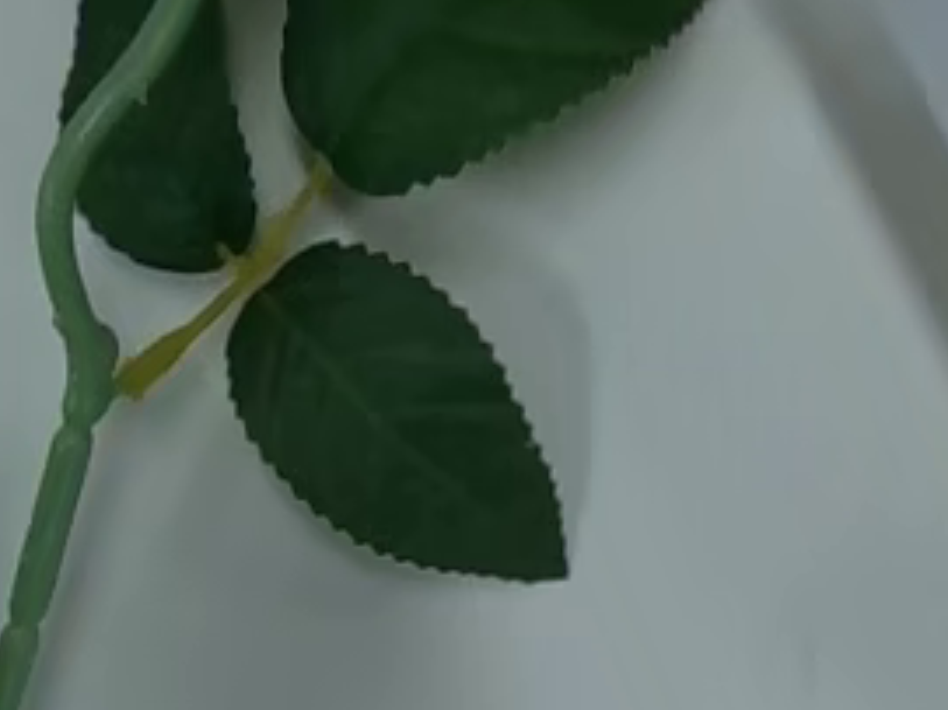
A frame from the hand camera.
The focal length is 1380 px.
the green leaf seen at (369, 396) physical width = 1.3 inches
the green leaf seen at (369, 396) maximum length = 2.0 inches
